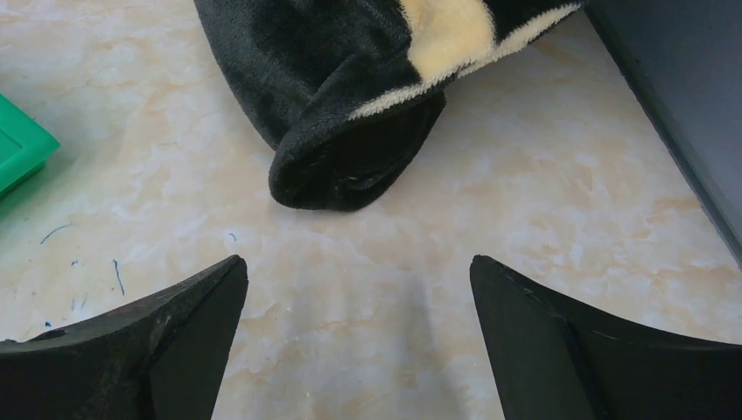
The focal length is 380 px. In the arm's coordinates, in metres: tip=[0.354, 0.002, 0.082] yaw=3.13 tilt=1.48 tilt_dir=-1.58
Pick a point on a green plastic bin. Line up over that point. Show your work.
Green plastic bin: pixel (29, 143)
Going straight down, the gripper lands at: (360, 323)
Offset right in the image ≈ -0.195 m
Offset up in the image ≈ 0.090 m
Image right, in the arm's axes = (cos(yaw), sin(yaw)) = (cos(3.13), sin(3.13)) = (-1.000, 0.012)
Image up, in the arm's axes = (-sin(yaw), cos(yaw)) = (-0.012, -1.000)
Move = offset right · image right + offset up · image up = -0.195 · (-1.000, 0.012) + 0.090 · (-0.012, -1.000) = (0.194, -0.092) m
Target = tip + move = (0.354, 0.002) + (0.194, -0.092) = (0.548, -0.090) m
Distance to move = √(0.194² + (-0.092)²) = 0.215 m
Already lined up (within 0.02 m)? 0.215 ≥ 0.02, so no
